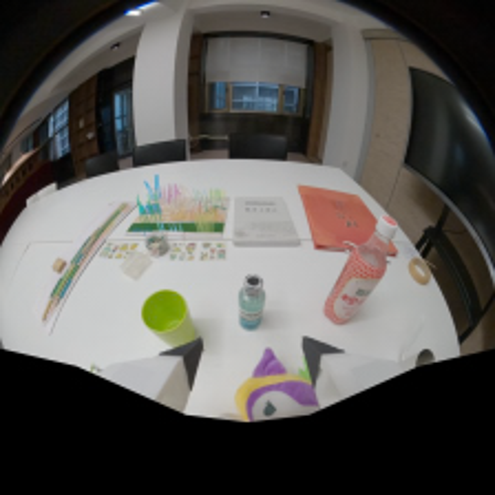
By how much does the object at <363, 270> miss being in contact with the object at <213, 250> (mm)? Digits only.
245
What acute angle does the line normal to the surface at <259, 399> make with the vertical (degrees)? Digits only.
21
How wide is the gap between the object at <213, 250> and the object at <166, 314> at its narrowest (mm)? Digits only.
160
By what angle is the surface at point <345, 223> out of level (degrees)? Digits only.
1
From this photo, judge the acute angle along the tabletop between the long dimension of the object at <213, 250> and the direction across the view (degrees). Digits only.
3
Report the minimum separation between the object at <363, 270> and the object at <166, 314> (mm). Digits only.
228
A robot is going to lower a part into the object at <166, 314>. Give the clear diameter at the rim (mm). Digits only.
70
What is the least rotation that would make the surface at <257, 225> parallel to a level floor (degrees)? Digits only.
0
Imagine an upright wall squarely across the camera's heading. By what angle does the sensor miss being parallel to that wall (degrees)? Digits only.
42
